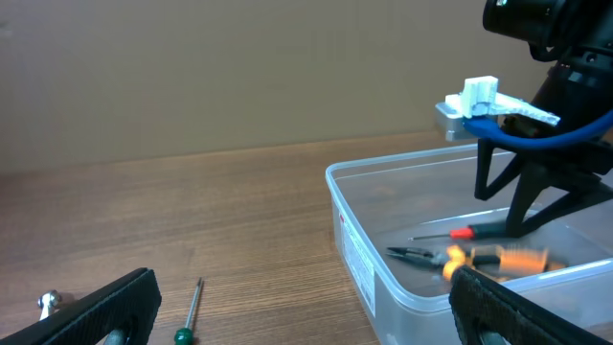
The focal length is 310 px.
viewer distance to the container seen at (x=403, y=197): 36.6 centimetres
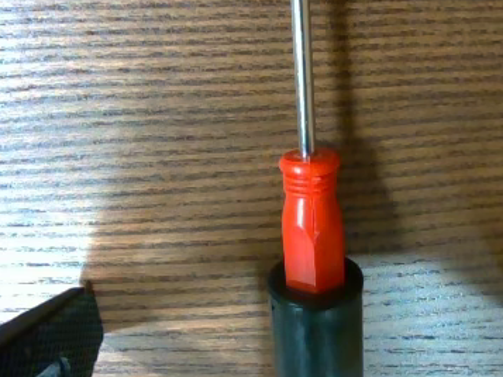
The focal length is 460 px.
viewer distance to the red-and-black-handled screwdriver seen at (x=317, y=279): 7.9 centimetres
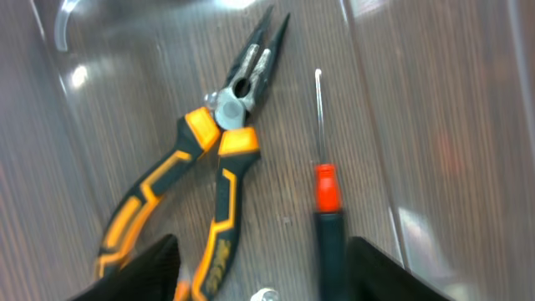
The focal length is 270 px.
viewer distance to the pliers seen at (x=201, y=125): 12.7 centimetres
